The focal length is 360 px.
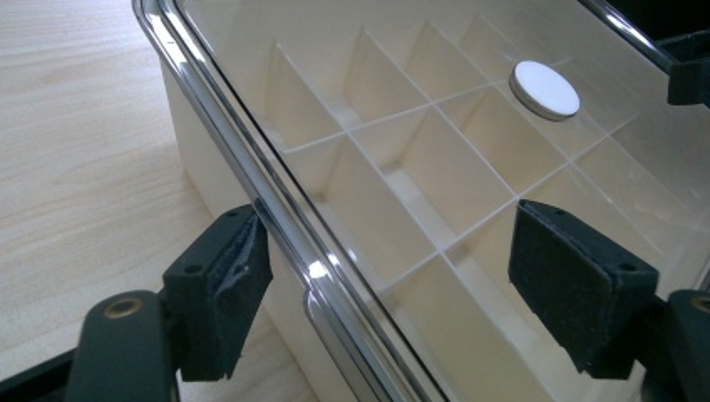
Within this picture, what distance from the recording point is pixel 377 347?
0.08 metres

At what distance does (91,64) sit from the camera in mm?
193

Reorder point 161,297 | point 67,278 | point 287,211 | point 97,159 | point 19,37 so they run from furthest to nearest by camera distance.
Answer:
1. point 19,37
2. point 97,159
3. point 67,278
4. point 287,211
5. point 161,297

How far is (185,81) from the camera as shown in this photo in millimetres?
105

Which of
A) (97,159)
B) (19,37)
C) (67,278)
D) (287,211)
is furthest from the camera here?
(19,37)

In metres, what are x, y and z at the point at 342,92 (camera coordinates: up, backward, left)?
(0.069, -0.231, 0.008)

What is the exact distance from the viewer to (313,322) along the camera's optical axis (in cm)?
8.3

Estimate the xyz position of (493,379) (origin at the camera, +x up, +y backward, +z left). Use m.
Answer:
(-0.068, -0.139, -0.053)

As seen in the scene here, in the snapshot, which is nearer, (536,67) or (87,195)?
(87,195)

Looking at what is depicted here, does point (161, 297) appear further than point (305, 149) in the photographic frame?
No

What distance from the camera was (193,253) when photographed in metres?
0.07

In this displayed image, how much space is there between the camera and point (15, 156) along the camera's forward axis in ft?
0.51

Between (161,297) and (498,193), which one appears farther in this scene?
(498,193)

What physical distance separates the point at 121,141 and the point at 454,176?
0.551 ft

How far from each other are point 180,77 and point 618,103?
29.4cm

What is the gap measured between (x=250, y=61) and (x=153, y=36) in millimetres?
66

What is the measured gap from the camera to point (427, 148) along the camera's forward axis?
0.20 metres

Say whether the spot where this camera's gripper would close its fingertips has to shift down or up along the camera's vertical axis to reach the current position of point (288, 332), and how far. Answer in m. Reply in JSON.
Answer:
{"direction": "down", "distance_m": 0.042}

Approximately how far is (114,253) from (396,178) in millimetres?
145

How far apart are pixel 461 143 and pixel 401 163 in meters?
0.05

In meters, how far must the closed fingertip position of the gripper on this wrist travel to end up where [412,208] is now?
0.10

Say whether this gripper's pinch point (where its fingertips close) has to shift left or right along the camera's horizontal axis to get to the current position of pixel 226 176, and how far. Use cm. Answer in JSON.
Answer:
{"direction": "left", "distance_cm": 4.8}

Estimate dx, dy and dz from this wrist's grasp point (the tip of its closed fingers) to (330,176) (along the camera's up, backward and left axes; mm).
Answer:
(19, -62, 21)

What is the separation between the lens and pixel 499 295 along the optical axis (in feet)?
0.64

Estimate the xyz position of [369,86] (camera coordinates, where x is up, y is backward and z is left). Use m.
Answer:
(0.068, -0.215, -0.008)

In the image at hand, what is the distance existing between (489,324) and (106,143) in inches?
7.35

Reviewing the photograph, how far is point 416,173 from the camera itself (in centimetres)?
21.4
